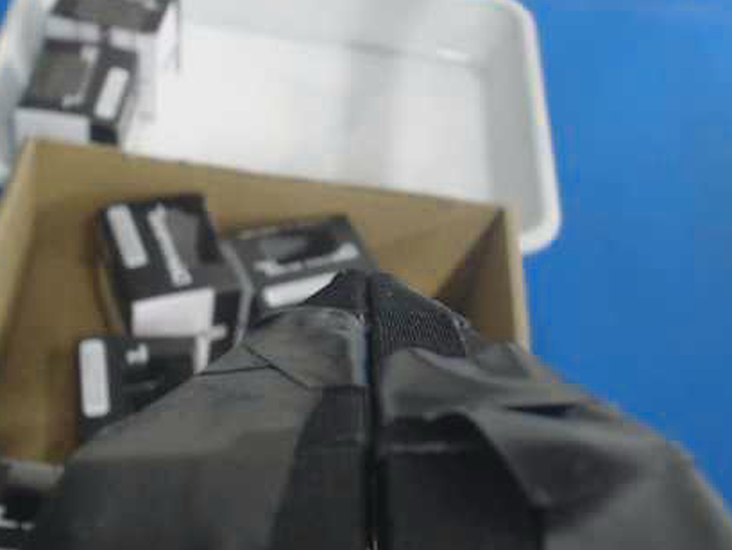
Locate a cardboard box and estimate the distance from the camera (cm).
249,185, 51.2 centimetres
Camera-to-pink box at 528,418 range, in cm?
I can't answer that: there isn't a pink box in the photo.
